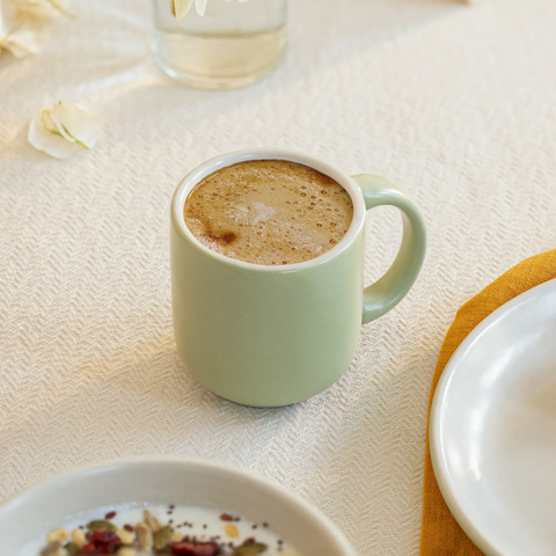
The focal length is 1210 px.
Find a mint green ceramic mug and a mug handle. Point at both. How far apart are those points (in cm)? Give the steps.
Mint green ceramic mug: pixel (284, 301), depth ≈ 50.0 cm
Mug handle: pixel (405, 254), depth ≈ 55.9 cm
Gap across the image ≈ 6.0 cm
Depth gap = 55.9 − 50.0 = 5.9 cm
Straight-line distance = √(gap across the image² + depth gap²) = √(6.0² + 5.9²) = 8.4 cm
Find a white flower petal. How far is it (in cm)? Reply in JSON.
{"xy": [64, 130], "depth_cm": 70.3}
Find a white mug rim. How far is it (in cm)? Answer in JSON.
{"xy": [269, 154], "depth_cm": 54.4}
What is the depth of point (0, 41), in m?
0.76
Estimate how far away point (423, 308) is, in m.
0.60
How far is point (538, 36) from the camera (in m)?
0.83
